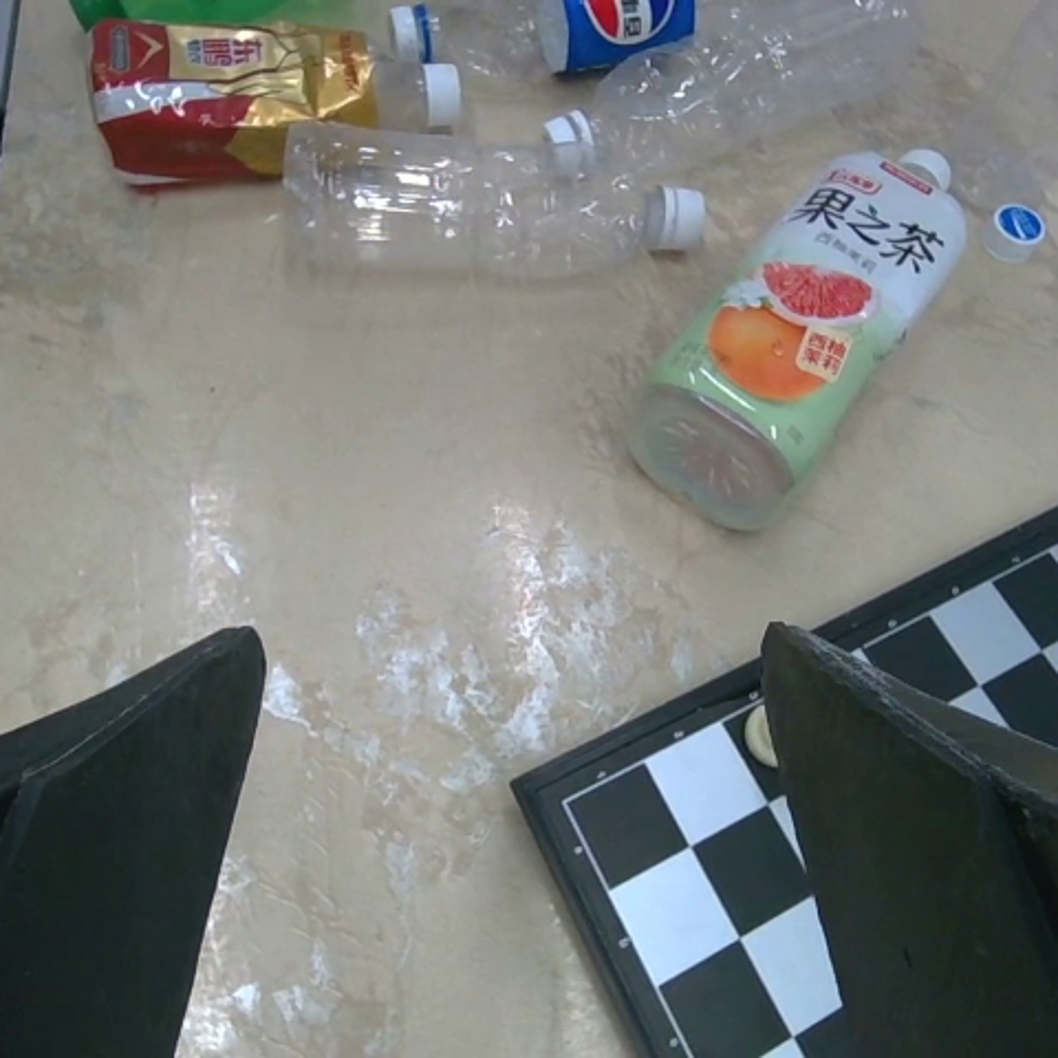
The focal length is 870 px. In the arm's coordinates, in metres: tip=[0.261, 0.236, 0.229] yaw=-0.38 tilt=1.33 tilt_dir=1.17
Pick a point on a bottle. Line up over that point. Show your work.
Bottle: at (743, 406)
Spot straight below the gripper: (467, 824)
Error right in the image ≈ 0.100 m
Error up in the image ≈ 0.146 m
Image right, in the arm's axes = (cos(yaw), sin(yaw)) = (cos(-0.38), sin(-0.38)) = (0.929, -0.371)
Image up, in the arm's axes = (-sin(yaw), cos(yaw)) = (0.371, 0.929)
Move = error right · image right + error up · image up = 0.100 · (0.929, -0.371) + 0.146 · (0.371, 0.929) = (0.147, 0.099) m
Goal = tip + move = (0.261, 0.236) + (0.147, 0.099) = (0.408, 0.335) m
Length of the move = √(0.147² + 0.099²) = 0.177 m
Lined up before moving (within 0.02 m)? 0.177 ≥ 0.02, so no
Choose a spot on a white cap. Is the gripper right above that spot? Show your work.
White cap: at (439, 76)
Spot straight below the gripper: (467, 824)
Error right in the image ≈ -0.028 m
Error up in the image ≈ 0.371 m
Image right, in the arm's axes = (cos(yaw), sin(yaw)) = (cos(-0.38), sin(-0.38)) = (0.929, -0.371)
Image up, in the arm's axes = (-sin(yaw), cos(yaw)) = (0.371, 0.929)
Move = error right · image right + error up · image up = -0.028 · (0.929, -0.371) + 0.371 · (0.371, 0.929) = (0.112, 0.355) m
Goal = tip + move = (0.261, 0.236) + (0.112, 0.355) = (0.373, 0.591) m
Length of the move = √(0.112² + 0.355²) = 0.372 m
Lined up (within 0.02 m)? 0.372 ≥ 0.02, so no
